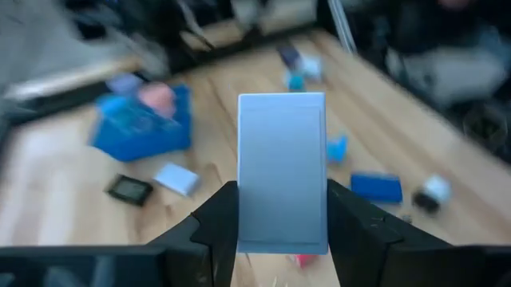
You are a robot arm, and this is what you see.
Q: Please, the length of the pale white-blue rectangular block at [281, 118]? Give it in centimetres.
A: 6.2 cm end to end.
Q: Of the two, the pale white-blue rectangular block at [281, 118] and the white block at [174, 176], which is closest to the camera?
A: The pale white-blue rectangular block is closer.
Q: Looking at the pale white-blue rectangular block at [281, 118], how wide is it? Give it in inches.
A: Approximately 1.3 in.
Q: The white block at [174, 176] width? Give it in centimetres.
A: Approximately 3.5 cm.
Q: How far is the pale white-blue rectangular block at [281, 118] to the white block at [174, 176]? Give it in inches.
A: About 12.4 in.
